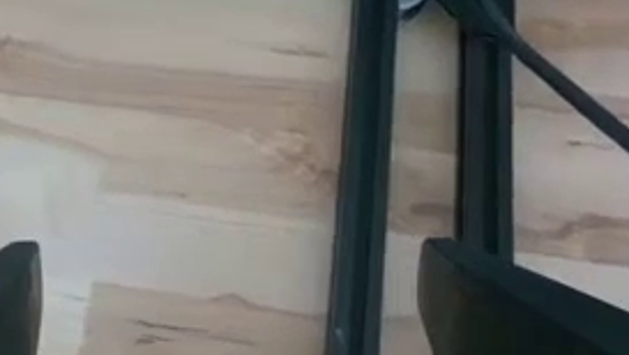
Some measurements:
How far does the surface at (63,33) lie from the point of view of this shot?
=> 37.1 centimeters
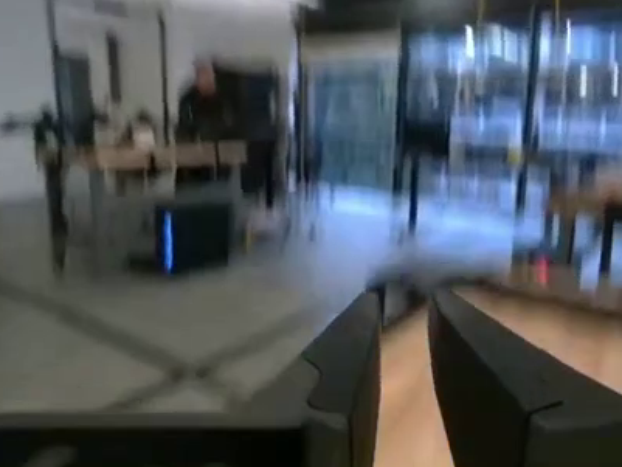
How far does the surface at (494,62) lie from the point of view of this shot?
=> 415.5 centimeters
